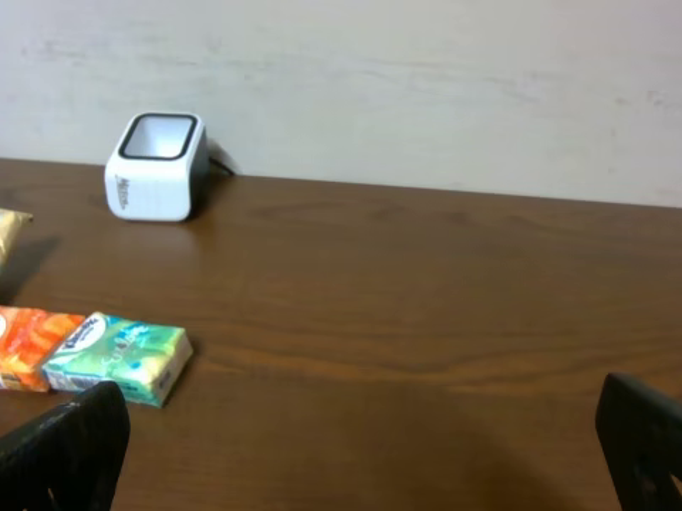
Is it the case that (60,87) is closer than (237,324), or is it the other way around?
(237,324)

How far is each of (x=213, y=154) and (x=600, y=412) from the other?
1.873 feet

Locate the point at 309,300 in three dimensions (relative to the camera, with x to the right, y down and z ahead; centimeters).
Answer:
(-2.7, 3.8, 39.1)

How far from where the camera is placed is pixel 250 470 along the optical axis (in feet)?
0.85

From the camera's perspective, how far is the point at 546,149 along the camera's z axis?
55.0 cm

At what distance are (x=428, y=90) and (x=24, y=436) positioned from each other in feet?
1.73

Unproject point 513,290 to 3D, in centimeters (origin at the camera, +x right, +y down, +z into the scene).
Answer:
(15.6, 3.1, 41.1)

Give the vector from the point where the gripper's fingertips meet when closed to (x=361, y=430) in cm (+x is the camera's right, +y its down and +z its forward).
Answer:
(1.0, 7.3, 18.7)

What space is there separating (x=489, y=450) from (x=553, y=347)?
11.8cm

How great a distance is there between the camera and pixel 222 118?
56.9 cm

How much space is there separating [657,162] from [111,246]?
0.62 metres

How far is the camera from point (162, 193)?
0.48 meters

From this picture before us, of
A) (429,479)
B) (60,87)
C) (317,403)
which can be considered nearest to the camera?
(429,479)

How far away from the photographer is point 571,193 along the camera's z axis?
0.58 meters

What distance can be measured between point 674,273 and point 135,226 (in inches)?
21.59

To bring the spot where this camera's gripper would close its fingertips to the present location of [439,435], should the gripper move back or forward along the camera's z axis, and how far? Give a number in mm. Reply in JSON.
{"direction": "forward", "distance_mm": 185}

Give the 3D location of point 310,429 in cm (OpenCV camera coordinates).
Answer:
(-1.8, 10.6, 28.2)

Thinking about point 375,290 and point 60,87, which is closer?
point 375,290

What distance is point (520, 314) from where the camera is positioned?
38.3cm

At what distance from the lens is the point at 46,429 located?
7.5cm

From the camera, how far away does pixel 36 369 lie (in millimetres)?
281

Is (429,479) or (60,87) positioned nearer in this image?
(429,479)

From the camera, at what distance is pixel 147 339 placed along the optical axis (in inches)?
11.84

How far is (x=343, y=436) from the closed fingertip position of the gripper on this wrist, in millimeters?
197

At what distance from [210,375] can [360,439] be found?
112 mm

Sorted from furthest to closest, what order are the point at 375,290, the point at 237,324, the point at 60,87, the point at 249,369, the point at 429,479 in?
the point at 60,87, the point at 375,290, the point at 237,324, the point at 249,369, the point at 429,479

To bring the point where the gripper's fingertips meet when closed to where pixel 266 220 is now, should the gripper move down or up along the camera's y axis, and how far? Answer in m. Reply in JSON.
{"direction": "up", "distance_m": 0.073}
